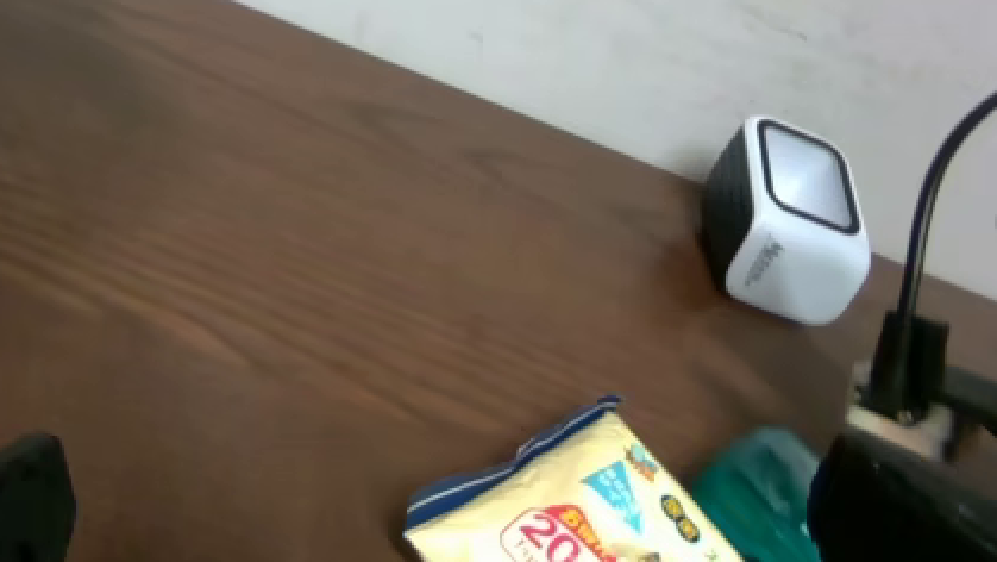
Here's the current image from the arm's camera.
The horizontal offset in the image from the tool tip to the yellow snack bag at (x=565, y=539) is 1.8 inches to the right.
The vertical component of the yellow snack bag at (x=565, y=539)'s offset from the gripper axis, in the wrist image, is 5.6 inches down.
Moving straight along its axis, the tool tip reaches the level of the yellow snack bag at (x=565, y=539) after 4.4 inches.
